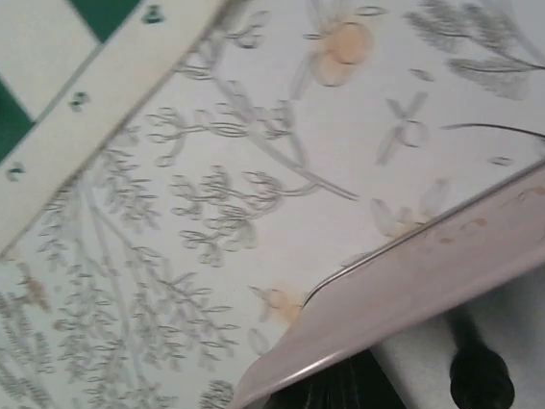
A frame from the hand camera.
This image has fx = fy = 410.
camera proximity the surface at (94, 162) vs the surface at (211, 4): the surface at (211, 4)
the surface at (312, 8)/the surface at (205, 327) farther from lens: the surface at (205, 327)
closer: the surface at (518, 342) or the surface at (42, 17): the surface at (518, 342)
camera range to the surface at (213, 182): 5.1 inches
